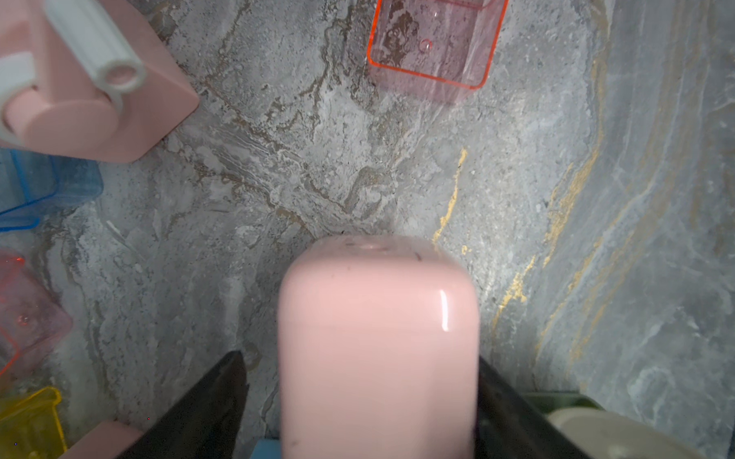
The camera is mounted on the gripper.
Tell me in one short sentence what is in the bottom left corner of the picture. It is a translucent yellow plastic container.
Camera-to-point near (377, 345) range? I need it in cm. 6.8
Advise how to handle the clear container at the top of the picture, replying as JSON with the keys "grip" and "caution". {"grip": "pinch two opposite side walls gently", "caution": "thin clear plastic may crack if squeezed hard"}
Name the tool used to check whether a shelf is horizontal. A spirit level
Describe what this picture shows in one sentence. A smooth pink object sits close to the camera between dark gripper fingers, above a grey marbled surface with small clear coloured containers and other items around the edges.
